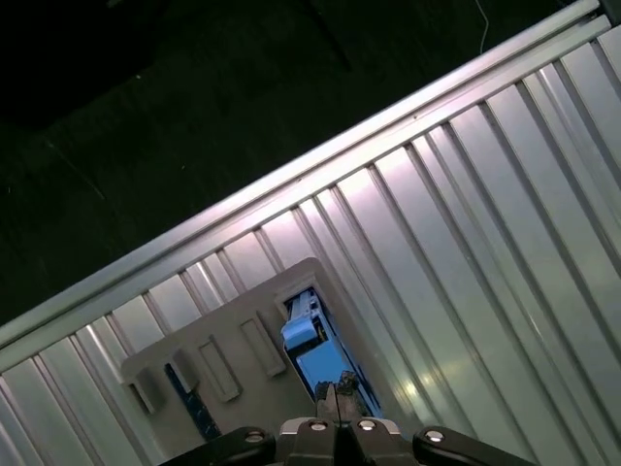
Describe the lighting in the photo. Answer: Dim, with glare on the metal.
Distance of the holder at column 218, row 365 from the lens? Measure in centimetres. Answer: 33.7 cm
How far is the holder at column 218, row 365 from the point at column 576, row 133? Measure in centimetres. Answer: 38.7 cm
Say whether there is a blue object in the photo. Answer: Yes, there is a blue object in view.
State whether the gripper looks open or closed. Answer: It looks closed.
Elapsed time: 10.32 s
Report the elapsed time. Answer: 10.32 s
What depth does the camera see the spot at column 312, row 341 at? Measure in centimetres. Answer: 20.2 cm
